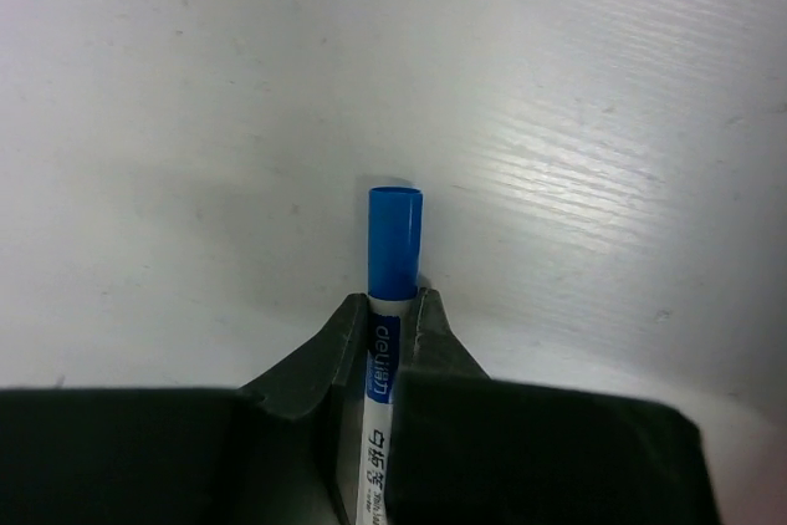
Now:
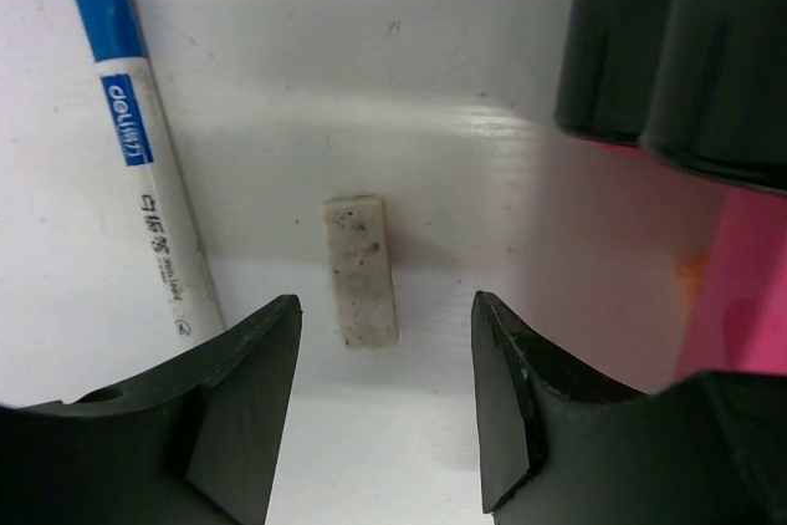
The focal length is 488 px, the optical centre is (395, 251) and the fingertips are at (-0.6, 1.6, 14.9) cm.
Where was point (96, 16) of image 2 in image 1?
[386, 259]
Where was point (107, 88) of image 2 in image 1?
[373, 326]
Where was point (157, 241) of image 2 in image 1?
[374, 475]
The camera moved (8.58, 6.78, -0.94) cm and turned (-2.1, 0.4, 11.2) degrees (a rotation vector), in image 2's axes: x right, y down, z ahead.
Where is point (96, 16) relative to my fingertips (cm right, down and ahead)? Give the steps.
Same point in image 1: (386, 259)
Lens distortion: small
Without the rotation = (386, 259) rotated by (2.1, -0.4, -11.2) degrees = (383, 243)
Parallax in x = 383 − 96 = 287 px
Pixels from centre = 383 − 395 = -12 px
Depth = (focal length × move right − pixels from centre × move ahead) / parallax = (488 × 8.58 − (-12) × (-0.94)) / 287 = (4187.04 − 11.28) / 287 = 4175.76 / 287 = 14.5 cm
Right of the camera ≈ -9.0 cm
Down from the camera ≈ -7.1 cm
Offset = (right, down, depth) − fingertips = (-9.0, -7.1, 14.5) − (-0.6, 1.6, 14.9) = (-8.4, -8.7, -0.4) cm
Between the fingers? no
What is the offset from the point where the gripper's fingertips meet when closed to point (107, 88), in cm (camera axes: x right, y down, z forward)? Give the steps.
Same point in image 1: (373, 326)
Lens distortion: small
Without the rotation = (373, 326) rotated by (2.1, -0.4, -11.2) degrees = (383, 311)
Parallax in x = 383 − 107 = 276 px
Pixels from centre = 383 − 395 = -12 px
Depth = (focal length × move right − pixels from centre × move ahead) / parallax = (488 × 8.58 − (-12) × (-0.94)) / 276 = (4187.04 − 11.28) / 276 = 4175.76 / 276 = 15.1 cm
Right of the camera = (x − centre x) × depth / focal length = (107 − 395) × 15.1 / 488 = -8.9 cm
Down from the camera = (y − centre y) × depth / focal length = (88 − 251) × 15.1 / 488 = -5.0 cm
Offset = (right, down, depth) − fingertips = (-8.9, -5.0, 15.1) − (-0.6, 1.6, 14.9) = (-8.3, -6.6, 0.2) cm
Between the fingers? no
